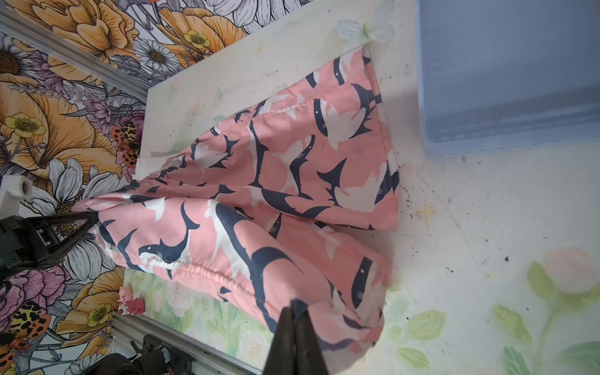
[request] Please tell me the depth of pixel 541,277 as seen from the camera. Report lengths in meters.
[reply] 0.236 m
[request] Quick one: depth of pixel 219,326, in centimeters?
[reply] 45.7 cm
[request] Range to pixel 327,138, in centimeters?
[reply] 37.0 cm
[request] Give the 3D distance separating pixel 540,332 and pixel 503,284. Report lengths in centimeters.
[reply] 5.1 cm
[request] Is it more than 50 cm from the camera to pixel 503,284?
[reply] no
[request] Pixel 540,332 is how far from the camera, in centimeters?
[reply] 23.1 cm
